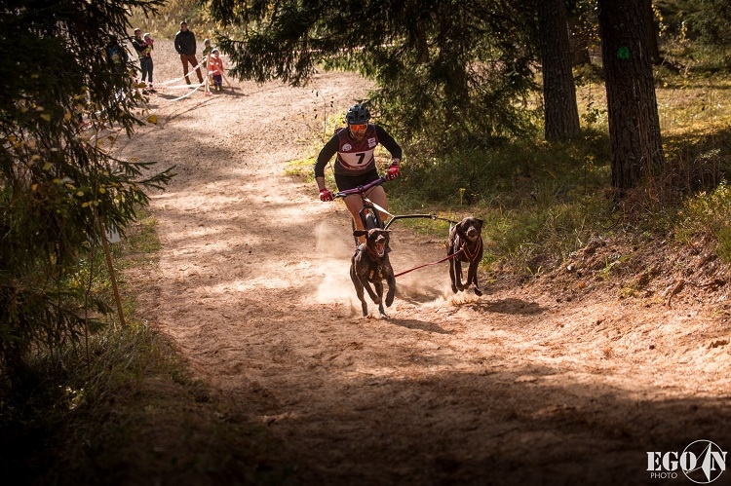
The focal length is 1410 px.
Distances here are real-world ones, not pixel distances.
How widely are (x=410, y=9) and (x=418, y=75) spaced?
96.7 inches

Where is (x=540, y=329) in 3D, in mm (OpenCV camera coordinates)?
(2068, 1025, 16687)

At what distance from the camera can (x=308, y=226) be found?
1152 inches

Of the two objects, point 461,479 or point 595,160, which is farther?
point 595,160

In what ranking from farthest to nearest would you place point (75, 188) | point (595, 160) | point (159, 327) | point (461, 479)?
point (595, 160) > point (159, 327) > point (75, 188) > point (461, 479)

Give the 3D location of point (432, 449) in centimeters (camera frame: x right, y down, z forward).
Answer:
(46, 143, 979)

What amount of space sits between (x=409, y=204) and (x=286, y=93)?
26.7m

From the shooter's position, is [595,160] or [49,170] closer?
[49,170]

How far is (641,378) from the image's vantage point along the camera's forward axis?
1230cm

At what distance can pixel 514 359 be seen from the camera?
1420 centimetres

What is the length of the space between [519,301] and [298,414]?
24.3 ft

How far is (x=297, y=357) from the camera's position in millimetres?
15484

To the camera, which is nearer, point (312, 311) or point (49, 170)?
point (49, 170)

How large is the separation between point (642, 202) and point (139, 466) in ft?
39.6

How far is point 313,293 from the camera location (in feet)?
69.3

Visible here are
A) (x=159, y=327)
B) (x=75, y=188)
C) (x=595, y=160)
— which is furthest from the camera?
(x=595, y=160)

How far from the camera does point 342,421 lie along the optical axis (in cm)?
1131

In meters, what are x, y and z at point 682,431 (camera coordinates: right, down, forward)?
(2.10, 1.25, 9.37)

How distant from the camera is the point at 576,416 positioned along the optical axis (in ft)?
34.1

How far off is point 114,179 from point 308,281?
7890mm

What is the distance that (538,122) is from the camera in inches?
1356

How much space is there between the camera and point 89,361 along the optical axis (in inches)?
581

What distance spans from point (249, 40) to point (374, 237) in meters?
12.8
